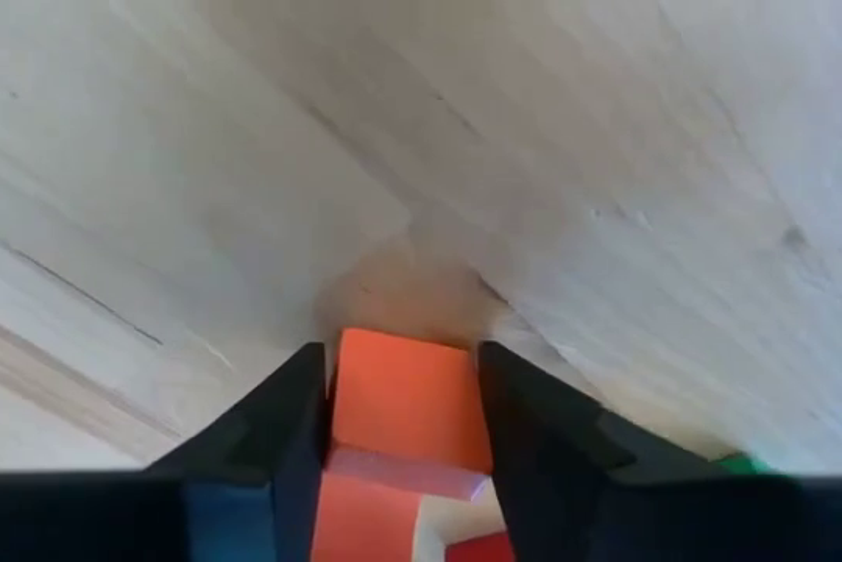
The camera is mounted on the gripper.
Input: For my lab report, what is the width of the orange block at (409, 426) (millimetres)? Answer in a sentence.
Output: Width-wise, the orange block at (409, 426) comes in at 28 mm.
